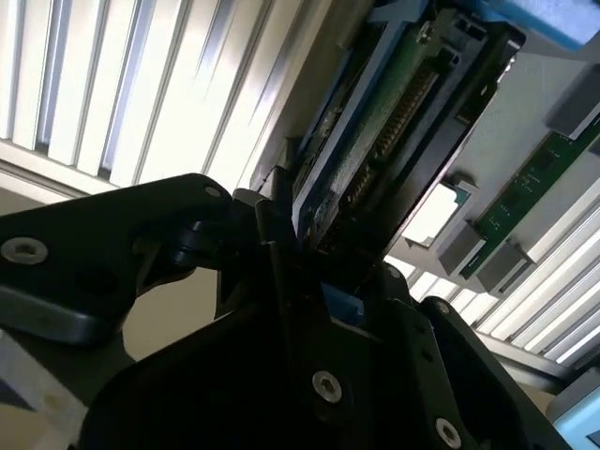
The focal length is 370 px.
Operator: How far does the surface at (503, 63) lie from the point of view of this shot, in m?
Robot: The depth is 0.085 metres.
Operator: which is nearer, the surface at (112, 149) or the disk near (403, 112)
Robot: The nearer one is the disk near (403, 112).
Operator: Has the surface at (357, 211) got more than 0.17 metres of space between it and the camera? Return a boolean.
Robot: false
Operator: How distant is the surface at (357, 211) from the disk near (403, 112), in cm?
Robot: I get 2.9 centimetres.
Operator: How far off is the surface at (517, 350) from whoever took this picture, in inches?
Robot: Its depth is about 13.3 inches.
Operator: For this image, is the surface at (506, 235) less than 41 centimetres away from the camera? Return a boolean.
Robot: true
